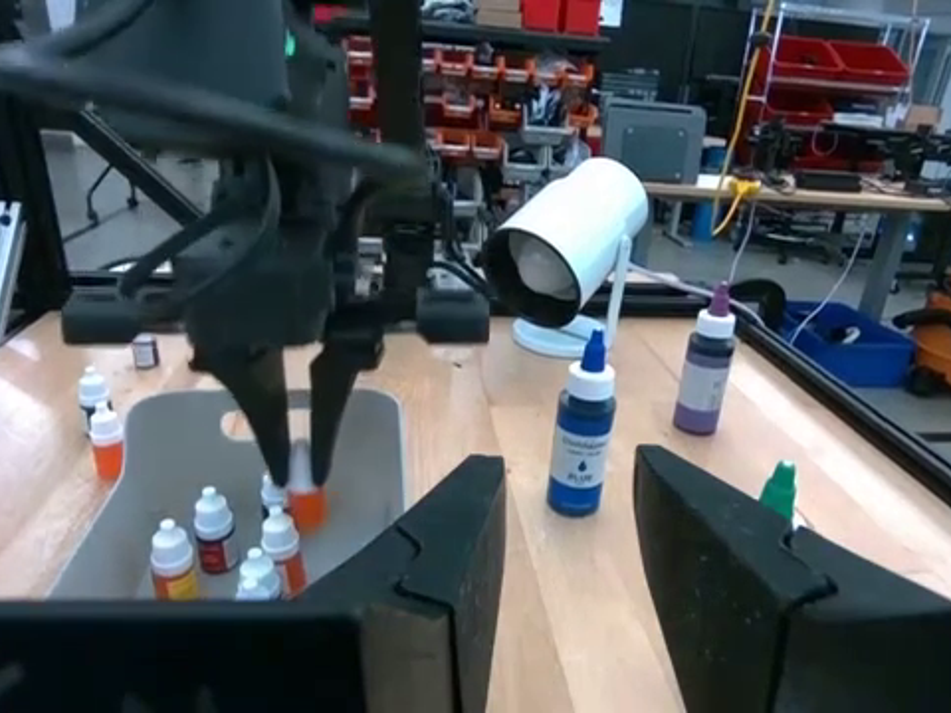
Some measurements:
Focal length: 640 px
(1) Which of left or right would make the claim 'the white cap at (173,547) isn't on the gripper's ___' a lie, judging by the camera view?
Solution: left
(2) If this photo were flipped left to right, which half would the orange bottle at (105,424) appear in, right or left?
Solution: right
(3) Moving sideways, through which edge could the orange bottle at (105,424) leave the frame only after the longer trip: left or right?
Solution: right
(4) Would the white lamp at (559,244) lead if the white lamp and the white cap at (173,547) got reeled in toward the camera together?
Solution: no
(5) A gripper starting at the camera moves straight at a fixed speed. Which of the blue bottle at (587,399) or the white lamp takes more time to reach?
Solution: the white lamp
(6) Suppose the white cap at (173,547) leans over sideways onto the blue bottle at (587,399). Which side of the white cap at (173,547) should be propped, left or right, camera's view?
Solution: right
